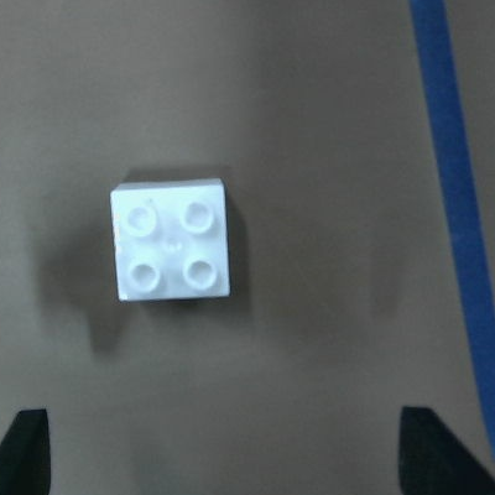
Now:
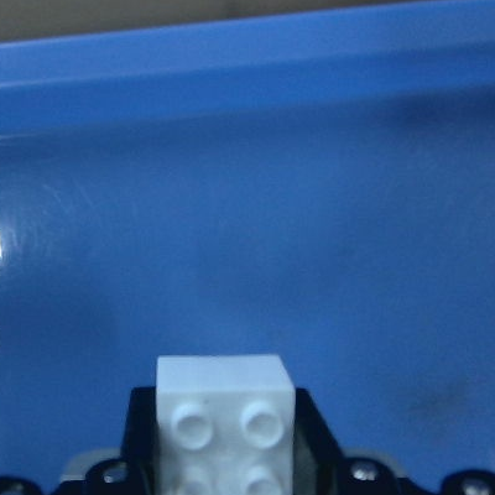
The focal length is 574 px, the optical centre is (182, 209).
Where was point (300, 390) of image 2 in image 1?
on the gripper
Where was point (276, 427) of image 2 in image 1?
moved
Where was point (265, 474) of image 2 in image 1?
moved
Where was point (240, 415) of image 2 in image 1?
moved
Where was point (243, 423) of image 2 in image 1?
moved
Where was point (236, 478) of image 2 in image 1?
moved
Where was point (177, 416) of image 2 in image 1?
moved
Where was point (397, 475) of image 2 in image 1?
on the gripper
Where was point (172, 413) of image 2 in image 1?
moved
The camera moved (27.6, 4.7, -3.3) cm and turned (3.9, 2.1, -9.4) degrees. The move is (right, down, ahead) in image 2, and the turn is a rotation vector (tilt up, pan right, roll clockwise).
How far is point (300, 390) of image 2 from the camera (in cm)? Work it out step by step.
In image 1: it moves with the camera, so can't triangulate
Estimated depth ≈ 15.3 cm
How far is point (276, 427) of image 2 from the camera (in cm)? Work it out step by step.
In image 1: it moved, so can't triangulate
Estimated depth ≈ 13.3 cm
